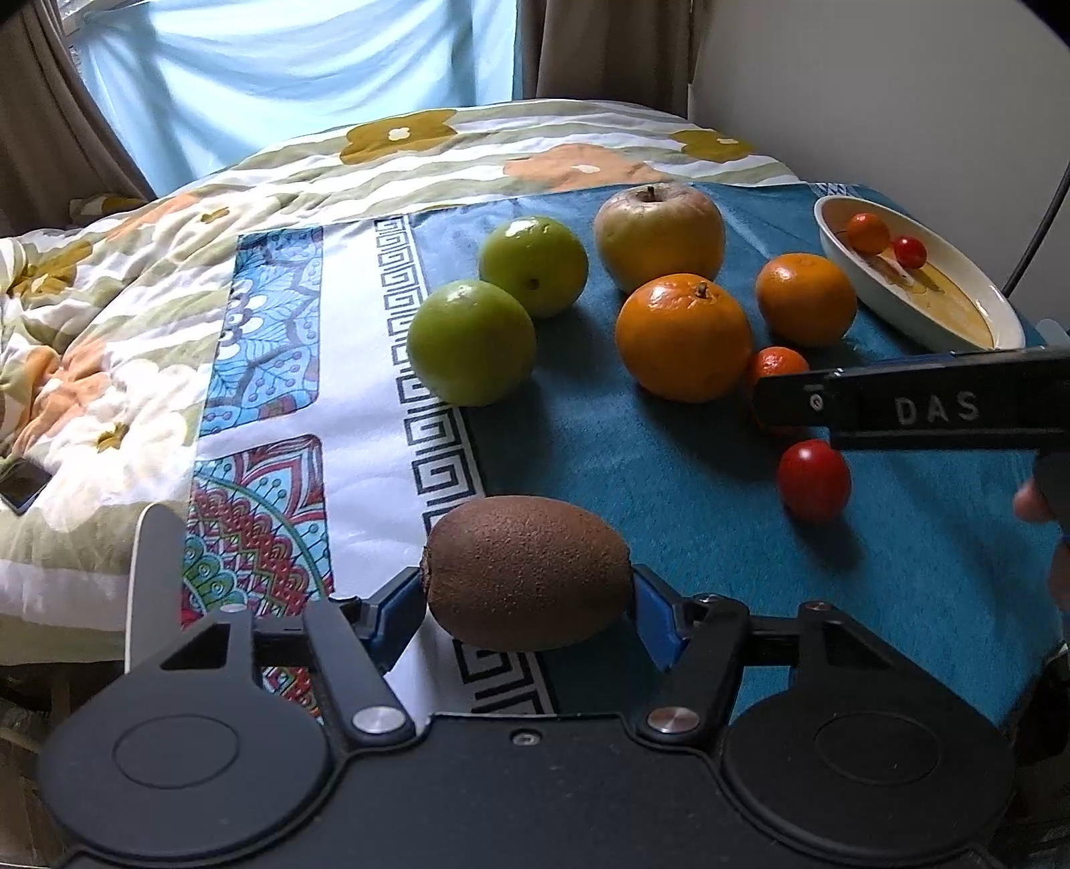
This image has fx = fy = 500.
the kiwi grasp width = 2 inches.
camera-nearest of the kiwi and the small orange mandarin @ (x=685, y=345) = The kiwi.
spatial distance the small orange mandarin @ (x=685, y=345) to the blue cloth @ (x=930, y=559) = 6 inches.
